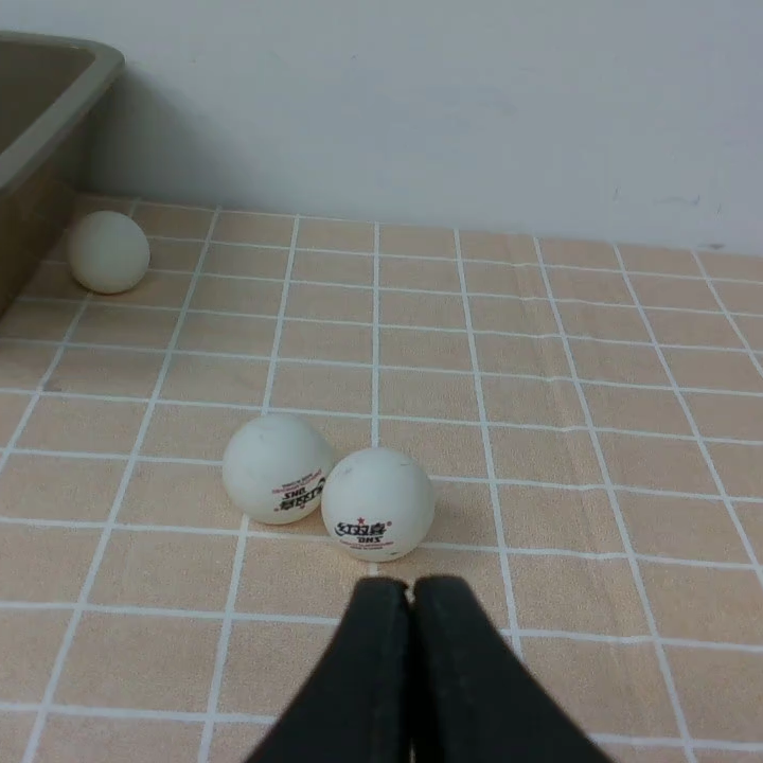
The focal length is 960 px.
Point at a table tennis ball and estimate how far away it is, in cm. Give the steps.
Pixel: (106, 245)
Opposite edges: (109, 211), (109, 294)
Apparent span = 294 - 211 = 83 px
True span: about 4.0 cm
Depth = focal length * true span / apparent span = 960 * 4.0 / 83 = 46.3 cm
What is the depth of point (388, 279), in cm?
52.2
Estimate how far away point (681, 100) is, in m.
0.539
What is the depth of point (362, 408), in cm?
41.9
